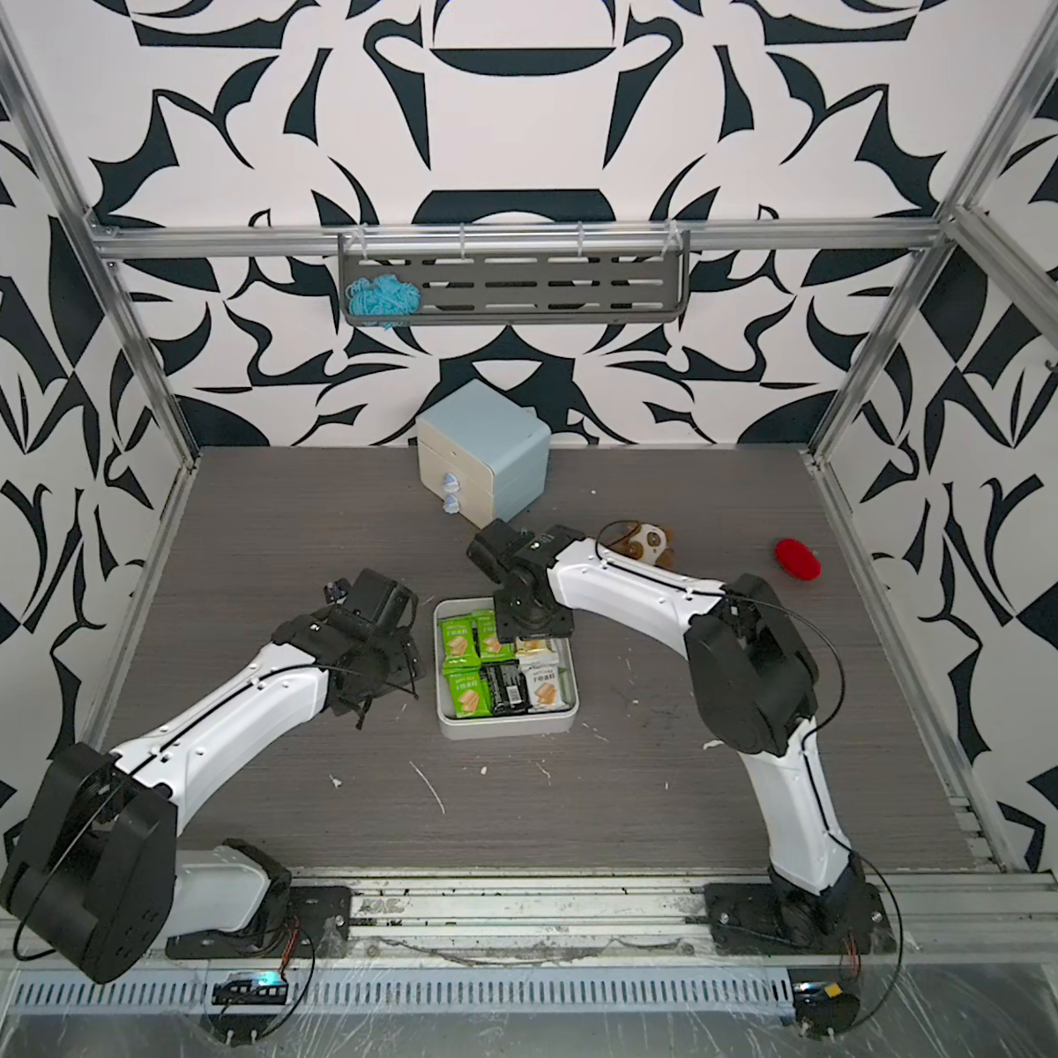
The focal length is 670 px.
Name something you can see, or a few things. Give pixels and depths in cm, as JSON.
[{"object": "white storage box", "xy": [451, 726], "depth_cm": 85.7}, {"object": "white cookie packet", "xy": [540, 673], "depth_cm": 91.5}, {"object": "black cookie packet", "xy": [505, 683], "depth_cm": 90.4}, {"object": "brown white plush toy", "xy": [650, 543], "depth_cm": 105.0}, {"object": "small white bottle", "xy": [452, 483], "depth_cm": 106.2}, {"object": "red oval object", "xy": [800, 560], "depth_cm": 107.2}]
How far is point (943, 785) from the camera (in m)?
0.865
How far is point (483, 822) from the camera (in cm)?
82.2
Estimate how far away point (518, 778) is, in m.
0.861
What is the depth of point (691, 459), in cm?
124.5
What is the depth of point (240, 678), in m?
0.544
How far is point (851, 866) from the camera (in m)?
0.655
